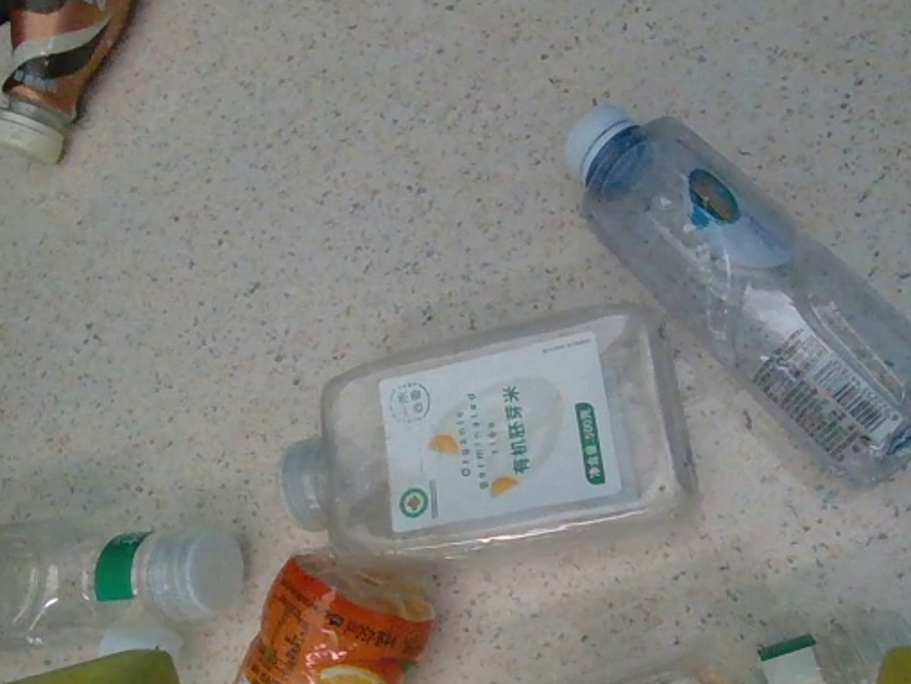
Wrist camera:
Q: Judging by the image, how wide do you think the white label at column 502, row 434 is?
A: About 5.8 cm
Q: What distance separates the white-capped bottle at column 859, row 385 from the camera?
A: About 22.5 cm
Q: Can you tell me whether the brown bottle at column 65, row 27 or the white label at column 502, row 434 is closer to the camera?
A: The white label
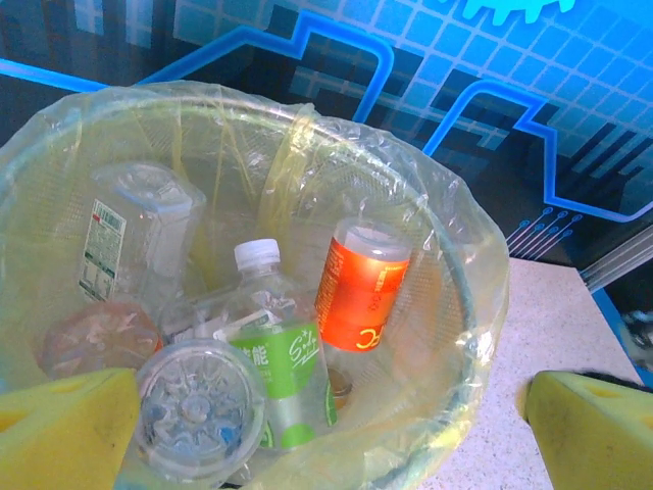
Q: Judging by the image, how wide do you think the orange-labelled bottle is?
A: About 5.5 cm
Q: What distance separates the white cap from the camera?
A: About 28.6 cm
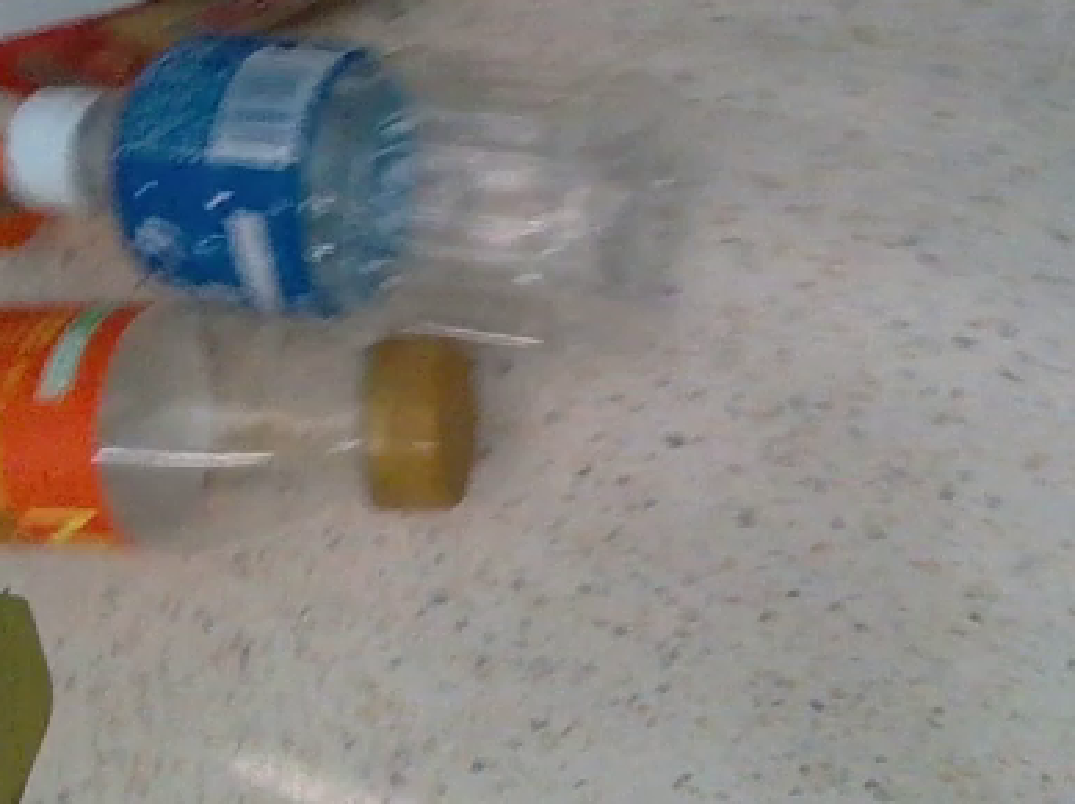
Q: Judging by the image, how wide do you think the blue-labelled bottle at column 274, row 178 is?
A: About 5.9 cm
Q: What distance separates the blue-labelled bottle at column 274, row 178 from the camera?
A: About 22.3 cm
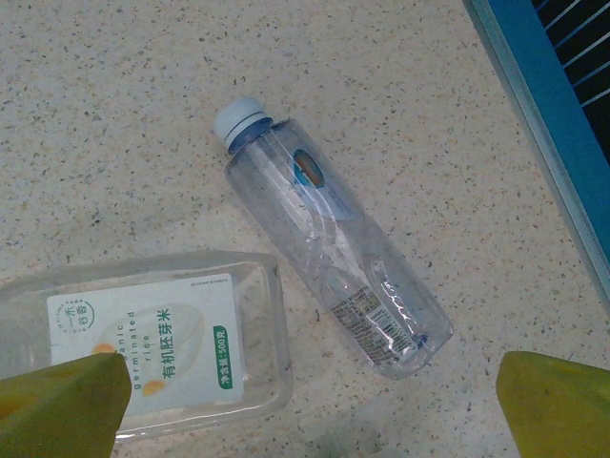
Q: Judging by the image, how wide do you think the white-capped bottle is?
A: About 5.0 cm
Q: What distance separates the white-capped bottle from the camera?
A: About 20.1 cm
